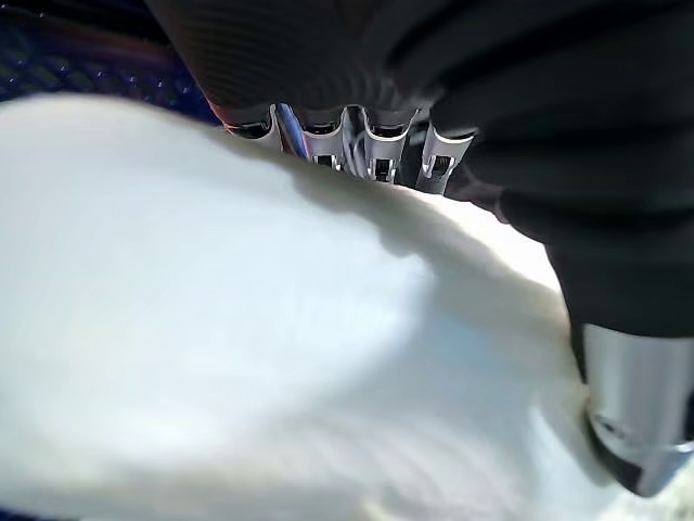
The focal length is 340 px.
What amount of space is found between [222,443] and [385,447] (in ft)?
0.117

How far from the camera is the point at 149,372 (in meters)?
0.079

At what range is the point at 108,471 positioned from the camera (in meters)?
0.074

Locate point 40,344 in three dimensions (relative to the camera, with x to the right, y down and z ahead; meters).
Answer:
(-0.071, 0.014, 0.077)

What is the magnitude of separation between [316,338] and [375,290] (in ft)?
0.064

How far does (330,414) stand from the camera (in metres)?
0.078

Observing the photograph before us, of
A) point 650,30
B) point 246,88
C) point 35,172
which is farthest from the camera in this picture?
point 35,172

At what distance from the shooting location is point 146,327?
8.1 cm

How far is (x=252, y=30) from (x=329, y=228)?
0.158ft

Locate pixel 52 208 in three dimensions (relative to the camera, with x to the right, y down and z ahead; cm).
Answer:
(-7.4, -1.8, 8.4)

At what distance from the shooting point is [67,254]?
0.082m

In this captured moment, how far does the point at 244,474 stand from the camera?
73 mm

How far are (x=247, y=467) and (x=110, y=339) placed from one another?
0.141ft

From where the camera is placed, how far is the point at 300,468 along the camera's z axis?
71mm

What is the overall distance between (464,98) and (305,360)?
0.208 feet

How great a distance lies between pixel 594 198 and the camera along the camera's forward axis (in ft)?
0.157

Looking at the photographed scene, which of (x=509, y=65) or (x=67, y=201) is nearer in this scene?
(x=509, y=65)

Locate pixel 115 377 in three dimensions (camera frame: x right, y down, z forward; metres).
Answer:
(-0.054, 0.022, 0.077)

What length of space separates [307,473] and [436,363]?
39 millimetres

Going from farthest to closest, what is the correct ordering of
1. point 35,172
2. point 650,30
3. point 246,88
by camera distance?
point 35,172 → point 246,88 → point 650,30

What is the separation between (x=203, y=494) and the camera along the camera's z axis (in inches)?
2.92

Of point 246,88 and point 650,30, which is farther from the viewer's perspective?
point 246,88
